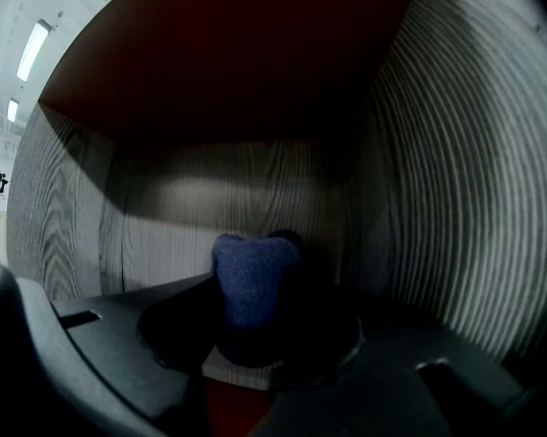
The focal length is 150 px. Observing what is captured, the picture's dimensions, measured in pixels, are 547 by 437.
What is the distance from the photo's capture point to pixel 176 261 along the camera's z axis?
14.2 cm

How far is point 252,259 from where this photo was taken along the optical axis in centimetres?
7.7

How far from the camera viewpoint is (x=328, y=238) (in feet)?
0.43

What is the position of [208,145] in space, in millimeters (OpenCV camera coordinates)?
(-66, -75, 139)

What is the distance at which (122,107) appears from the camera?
6.5 cm

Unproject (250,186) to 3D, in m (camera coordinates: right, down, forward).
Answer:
(-0.021, -0.029, 0.137)

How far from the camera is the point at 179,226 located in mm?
141

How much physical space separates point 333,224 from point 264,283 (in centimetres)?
8.4

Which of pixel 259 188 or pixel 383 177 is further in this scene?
pixel 259 188

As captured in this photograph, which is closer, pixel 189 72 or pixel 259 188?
pixel 189 72

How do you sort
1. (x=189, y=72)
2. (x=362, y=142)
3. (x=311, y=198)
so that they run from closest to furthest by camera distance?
(x=189, y=72)
(x=362, y=142)
(x=311, y=198)

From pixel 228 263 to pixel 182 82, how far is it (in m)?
0.11

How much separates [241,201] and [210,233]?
43 millimetres

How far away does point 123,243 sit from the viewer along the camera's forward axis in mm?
143

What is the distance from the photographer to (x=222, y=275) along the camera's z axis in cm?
7.7

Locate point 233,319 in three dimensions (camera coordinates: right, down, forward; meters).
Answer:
(-0.022, 0.061, 0.083)

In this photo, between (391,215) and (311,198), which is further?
(311,198)

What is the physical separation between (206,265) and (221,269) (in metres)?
0.07

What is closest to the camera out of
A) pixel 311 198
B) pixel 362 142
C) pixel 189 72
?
pixel 189 72

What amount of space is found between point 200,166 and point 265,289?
0.427ft

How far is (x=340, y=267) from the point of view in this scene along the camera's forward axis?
129 millimetres

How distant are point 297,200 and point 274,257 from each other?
0.07 meters

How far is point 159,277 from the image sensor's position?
0.467 ft
